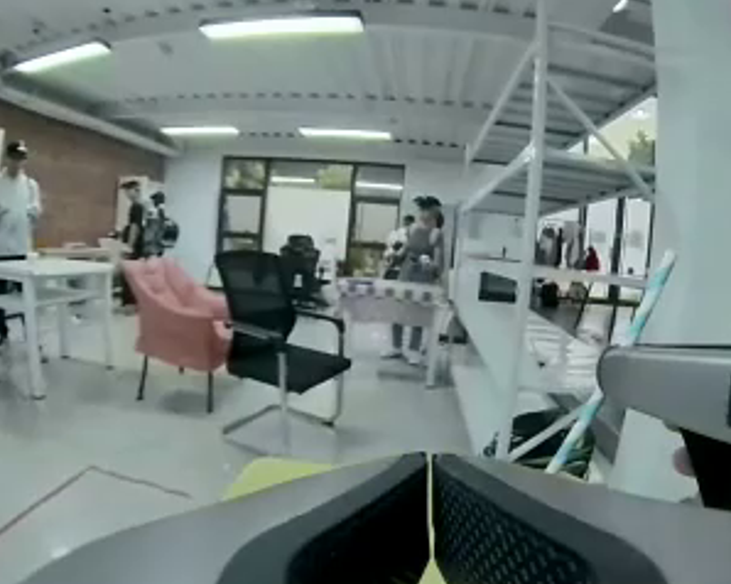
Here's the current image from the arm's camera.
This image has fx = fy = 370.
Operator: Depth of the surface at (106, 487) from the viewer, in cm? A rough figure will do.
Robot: 137 centimetres.
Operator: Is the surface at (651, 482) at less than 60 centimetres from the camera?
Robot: No.
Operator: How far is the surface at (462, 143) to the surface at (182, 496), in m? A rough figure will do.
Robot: 4.55 metres.
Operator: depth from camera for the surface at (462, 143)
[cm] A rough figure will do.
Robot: 443 centimetres.
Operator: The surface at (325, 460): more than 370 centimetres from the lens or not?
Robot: No.
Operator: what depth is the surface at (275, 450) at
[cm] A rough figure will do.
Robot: 181 centimetres.
